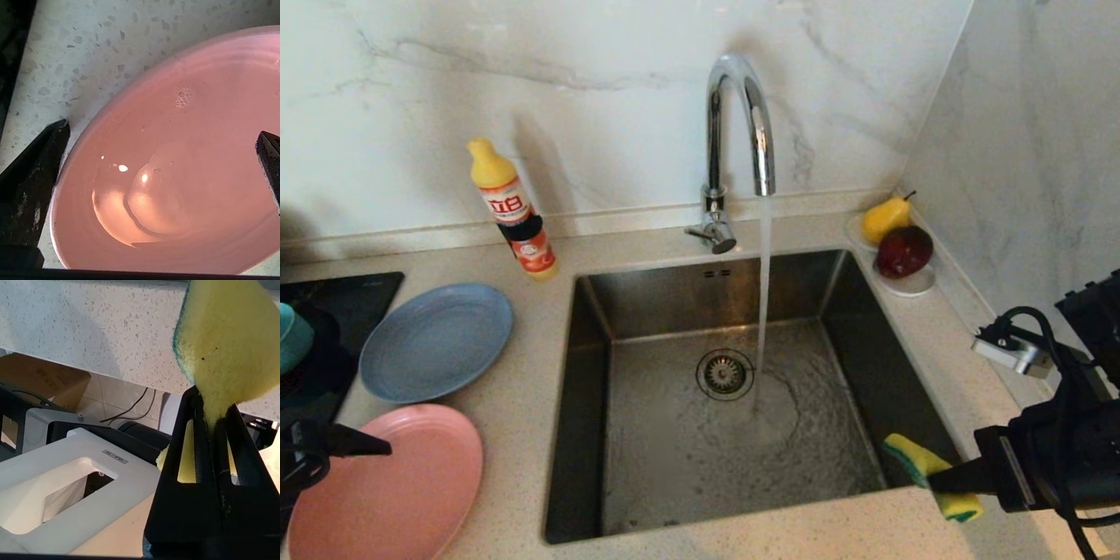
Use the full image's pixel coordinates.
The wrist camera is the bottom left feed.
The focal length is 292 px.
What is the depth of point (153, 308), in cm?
25.3
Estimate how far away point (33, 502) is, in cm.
33.2
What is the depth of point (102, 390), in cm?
170.9
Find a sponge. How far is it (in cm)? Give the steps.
Location: (234, 331)
Endpoints: (185, 294), (262, 395)
Size in the image = √((262 − 185)² + (395 − 294)²) = 127 px
Real size ≈ 5.7 cm
Distance from the camera = focal length × real size ÷ size in the image = 292 × 5.7 ÷ 127 = 13.1 cm
